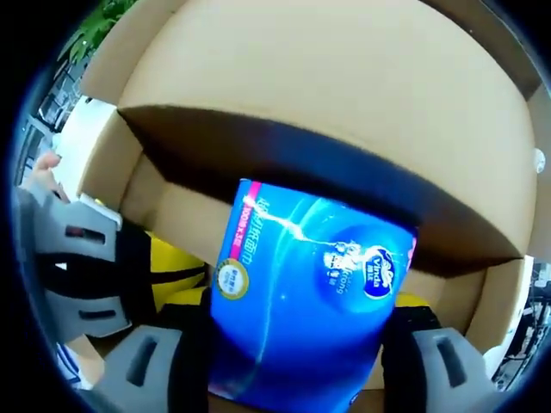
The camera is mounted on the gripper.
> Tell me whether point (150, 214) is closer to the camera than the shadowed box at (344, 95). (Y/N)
N
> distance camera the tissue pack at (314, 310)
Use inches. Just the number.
2.7
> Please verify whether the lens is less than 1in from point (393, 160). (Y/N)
N
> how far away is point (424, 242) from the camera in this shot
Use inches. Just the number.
3.8
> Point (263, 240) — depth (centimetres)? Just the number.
7.5
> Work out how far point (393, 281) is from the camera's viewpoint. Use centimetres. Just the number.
6.9
